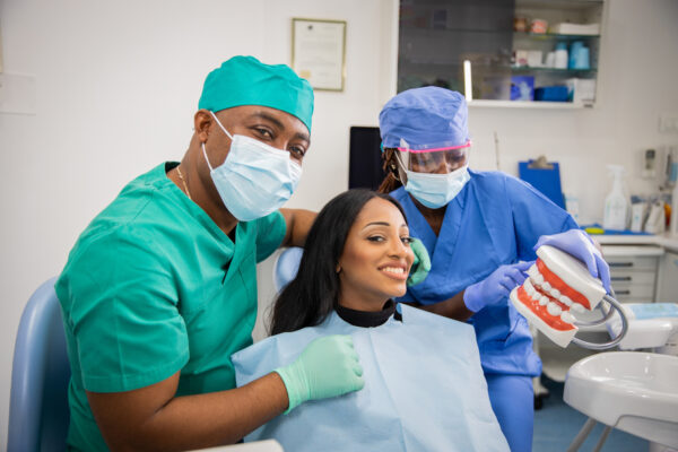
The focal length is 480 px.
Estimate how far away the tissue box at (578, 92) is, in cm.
315.2
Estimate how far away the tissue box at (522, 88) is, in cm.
319.7
